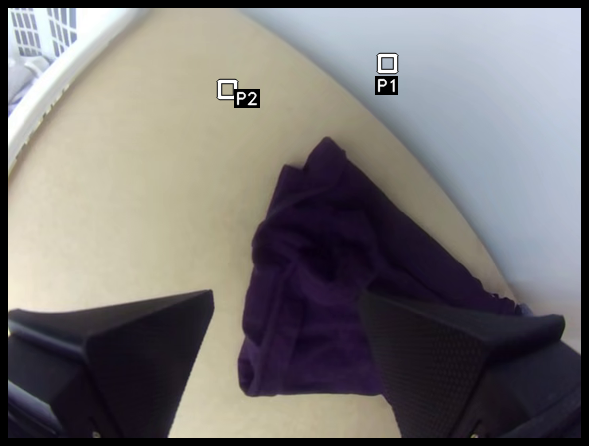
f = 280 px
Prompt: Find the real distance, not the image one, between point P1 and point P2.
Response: 25.9 cm

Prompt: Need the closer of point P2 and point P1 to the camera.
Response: Point P2

